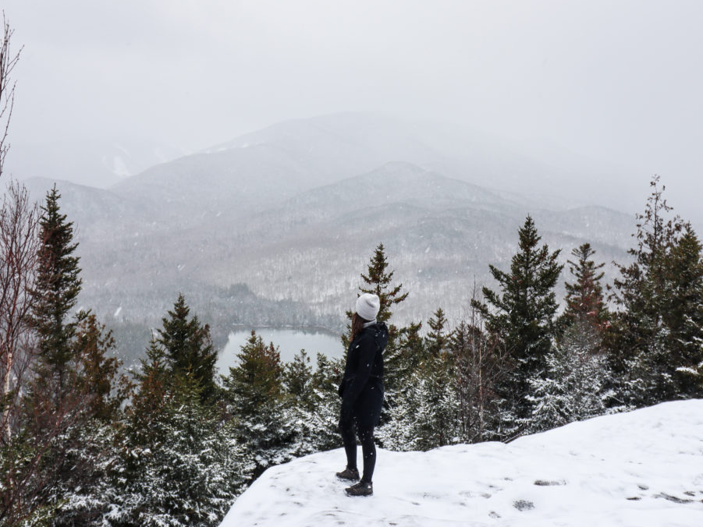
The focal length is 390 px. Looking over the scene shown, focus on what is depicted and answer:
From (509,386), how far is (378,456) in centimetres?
1489

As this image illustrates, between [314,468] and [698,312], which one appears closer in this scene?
[314,468]

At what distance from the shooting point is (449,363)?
20.3 metres

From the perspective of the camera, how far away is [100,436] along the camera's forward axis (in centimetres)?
1465

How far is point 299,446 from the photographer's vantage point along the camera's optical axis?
65.9 ft

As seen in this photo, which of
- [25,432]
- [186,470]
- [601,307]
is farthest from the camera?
[601,307]

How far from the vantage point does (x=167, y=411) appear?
49.7 ft

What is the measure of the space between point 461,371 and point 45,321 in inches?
735

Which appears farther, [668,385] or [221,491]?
[668,385]

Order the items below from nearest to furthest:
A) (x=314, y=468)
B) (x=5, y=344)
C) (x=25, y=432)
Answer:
(x=5, y=344)
(x=314, y=468)
(x=25, y=432)

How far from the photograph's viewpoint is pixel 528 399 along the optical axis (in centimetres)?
1785

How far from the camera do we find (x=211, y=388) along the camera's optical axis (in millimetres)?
25486

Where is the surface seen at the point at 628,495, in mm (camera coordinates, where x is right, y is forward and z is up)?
(3776, 5522, -3174)

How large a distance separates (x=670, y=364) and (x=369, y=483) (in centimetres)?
2047

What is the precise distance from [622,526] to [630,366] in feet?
66.9

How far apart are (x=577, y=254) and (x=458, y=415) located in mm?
24224

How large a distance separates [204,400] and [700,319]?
26.8m

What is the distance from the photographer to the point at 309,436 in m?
20.6

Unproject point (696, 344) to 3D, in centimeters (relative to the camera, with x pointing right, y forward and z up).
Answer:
(1465, 1733, -345)

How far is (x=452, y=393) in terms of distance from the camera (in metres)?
18.1

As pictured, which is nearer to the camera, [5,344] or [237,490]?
[5,344]

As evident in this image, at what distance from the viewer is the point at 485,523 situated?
442cm

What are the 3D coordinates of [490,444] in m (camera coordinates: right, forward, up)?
(2.73, 7.87, -3.58)
